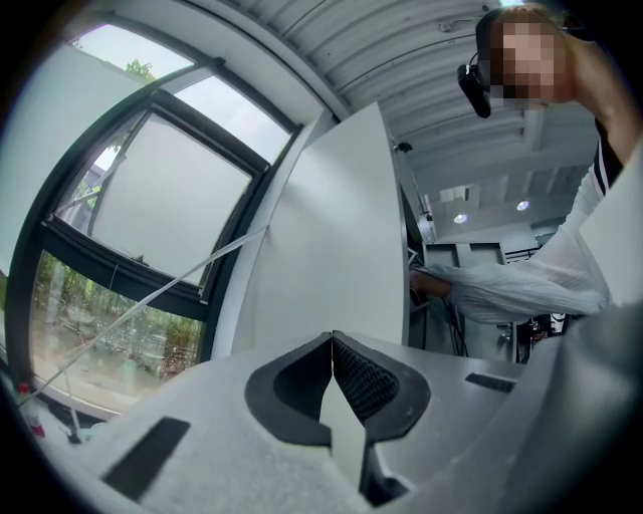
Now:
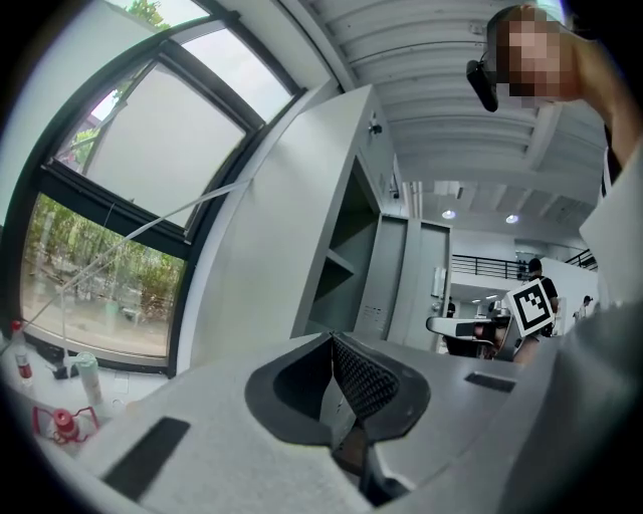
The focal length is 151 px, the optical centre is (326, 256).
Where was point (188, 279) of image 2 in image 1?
[209, 342]
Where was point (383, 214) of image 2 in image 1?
[426, 242]
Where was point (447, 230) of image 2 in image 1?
[496, 245]
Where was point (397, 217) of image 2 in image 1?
[440, 242]
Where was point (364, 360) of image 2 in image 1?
on the gripper
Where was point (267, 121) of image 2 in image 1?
[271, 163]
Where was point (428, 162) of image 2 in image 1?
[432, 172]
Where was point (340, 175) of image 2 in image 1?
[399, 211]
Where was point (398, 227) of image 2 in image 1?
[446, 254]
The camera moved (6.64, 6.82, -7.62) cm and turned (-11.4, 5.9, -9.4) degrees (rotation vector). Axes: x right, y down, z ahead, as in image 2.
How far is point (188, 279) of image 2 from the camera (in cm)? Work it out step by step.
In image 1: (209, 342)
Lens distortion: too large to triangulate
Estimated depth: about 54.9 cm
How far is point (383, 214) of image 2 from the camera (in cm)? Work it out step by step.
In image 1: (426, 242)
Lens distortion: too large to triangulate
Estimated depth: about 49.8 cm
